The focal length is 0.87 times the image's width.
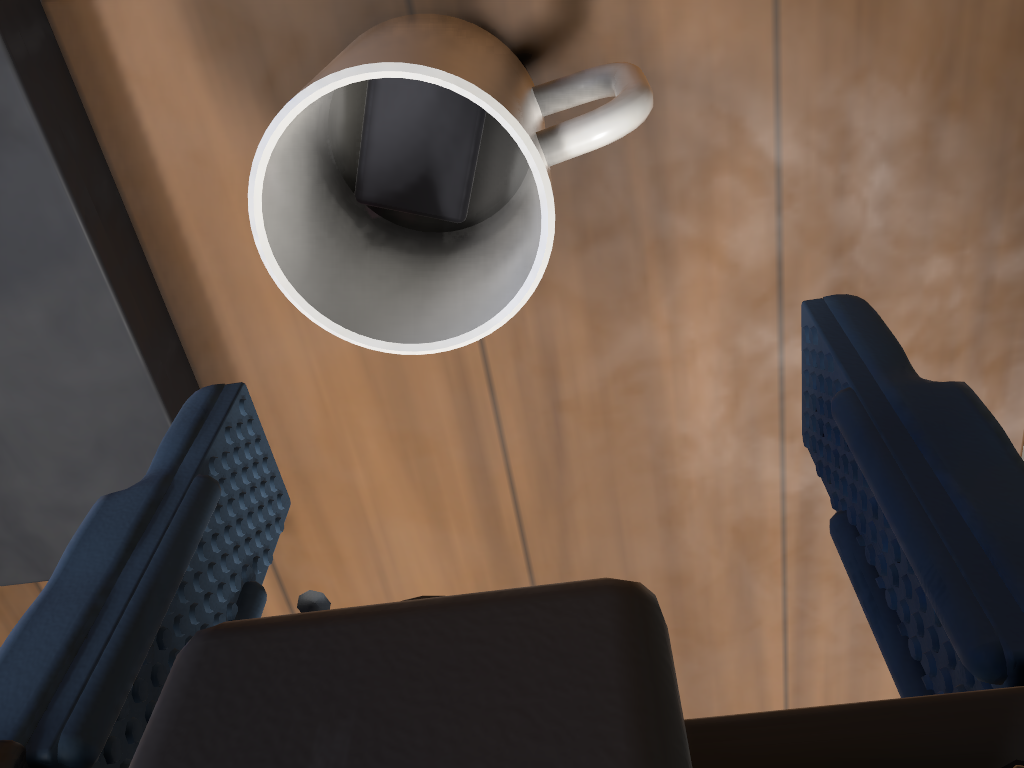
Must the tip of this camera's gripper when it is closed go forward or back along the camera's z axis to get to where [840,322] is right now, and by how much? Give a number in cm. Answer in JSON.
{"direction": "back", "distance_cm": 2.2}

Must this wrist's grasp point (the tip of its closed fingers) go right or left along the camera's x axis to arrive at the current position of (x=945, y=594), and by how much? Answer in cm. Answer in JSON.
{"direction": "right", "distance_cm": 4.2}

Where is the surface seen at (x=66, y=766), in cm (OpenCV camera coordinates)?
(-4.7, 4.0, 9.4)

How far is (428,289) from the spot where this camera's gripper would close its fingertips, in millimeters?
165

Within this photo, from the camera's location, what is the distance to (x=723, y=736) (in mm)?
69

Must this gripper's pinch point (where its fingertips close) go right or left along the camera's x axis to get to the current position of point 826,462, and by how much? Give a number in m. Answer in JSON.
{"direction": "right", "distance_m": 0.048}

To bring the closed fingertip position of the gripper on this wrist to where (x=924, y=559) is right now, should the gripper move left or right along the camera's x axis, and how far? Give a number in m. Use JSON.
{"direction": "right", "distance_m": 0.042}

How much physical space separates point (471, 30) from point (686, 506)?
245 mm

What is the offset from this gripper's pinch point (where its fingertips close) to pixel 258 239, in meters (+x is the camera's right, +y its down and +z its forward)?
(-0.078, -0.047, 0.106)

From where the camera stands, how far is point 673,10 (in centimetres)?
31.9

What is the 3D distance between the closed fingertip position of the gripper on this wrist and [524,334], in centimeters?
23.2

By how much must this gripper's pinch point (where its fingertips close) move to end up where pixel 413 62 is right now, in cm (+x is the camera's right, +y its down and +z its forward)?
(-2.9, -9.1, 8.2)

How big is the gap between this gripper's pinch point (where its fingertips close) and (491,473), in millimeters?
273

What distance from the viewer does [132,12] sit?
0.323 meters

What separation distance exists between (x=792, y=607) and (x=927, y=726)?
16.94 inches

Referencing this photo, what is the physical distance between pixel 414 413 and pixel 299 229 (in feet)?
0.449

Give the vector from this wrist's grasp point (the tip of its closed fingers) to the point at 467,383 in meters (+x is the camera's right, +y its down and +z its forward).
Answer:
(-0.023, -0.005, 0.244)

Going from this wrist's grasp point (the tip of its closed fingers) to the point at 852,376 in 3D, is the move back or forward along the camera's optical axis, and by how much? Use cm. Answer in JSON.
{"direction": "back", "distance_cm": 3.3}

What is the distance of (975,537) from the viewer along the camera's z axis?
0.313 ft

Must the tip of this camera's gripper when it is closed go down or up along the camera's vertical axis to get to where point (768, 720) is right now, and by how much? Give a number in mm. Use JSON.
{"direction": "down", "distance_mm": 22}
